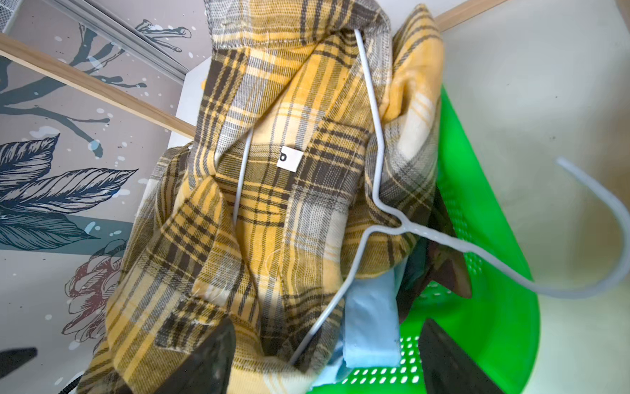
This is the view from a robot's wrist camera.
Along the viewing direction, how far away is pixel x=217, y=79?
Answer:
173 millimetres.
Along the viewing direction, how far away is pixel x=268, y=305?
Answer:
170 millimetres.
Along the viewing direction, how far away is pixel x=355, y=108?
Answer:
163 millimetres.
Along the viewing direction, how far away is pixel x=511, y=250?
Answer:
121 millimetres.
